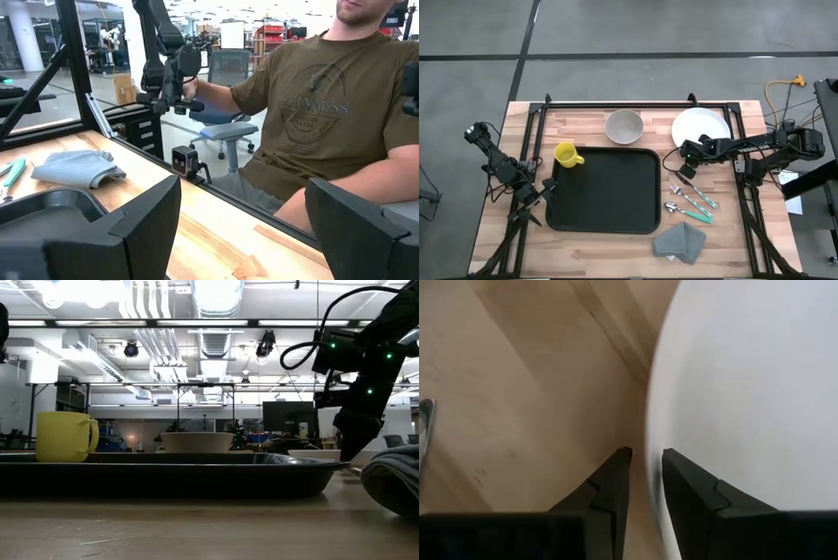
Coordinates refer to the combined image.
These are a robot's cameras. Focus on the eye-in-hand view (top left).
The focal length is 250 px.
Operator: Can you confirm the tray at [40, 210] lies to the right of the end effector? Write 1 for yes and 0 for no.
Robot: 0
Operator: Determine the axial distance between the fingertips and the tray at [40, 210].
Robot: Approx. 8.8 inches
